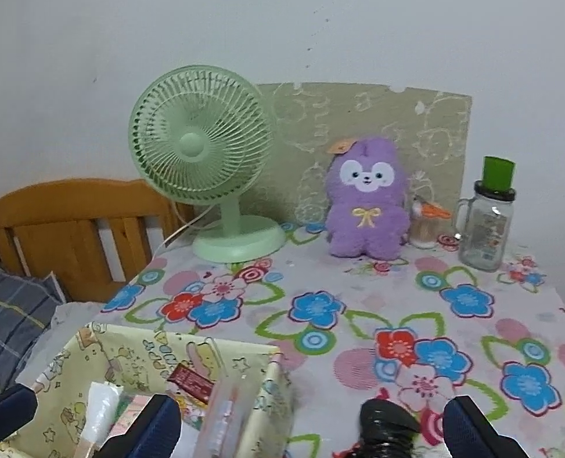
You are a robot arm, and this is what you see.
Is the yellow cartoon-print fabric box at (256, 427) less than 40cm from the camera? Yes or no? Yes.
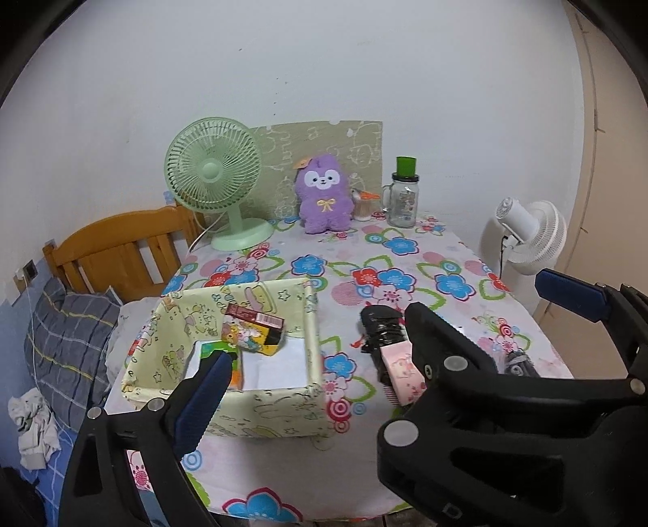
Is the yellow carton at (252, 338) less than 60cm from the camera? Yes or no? Yes.
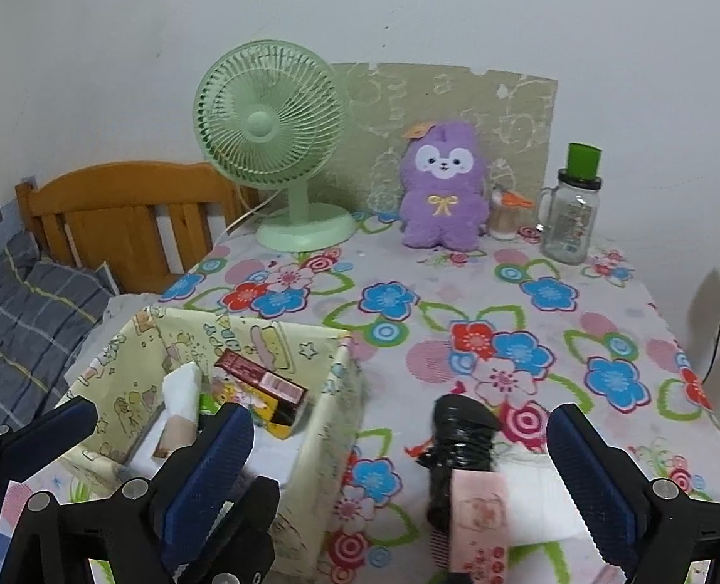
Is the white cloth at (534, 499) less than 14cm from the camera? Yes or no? No.
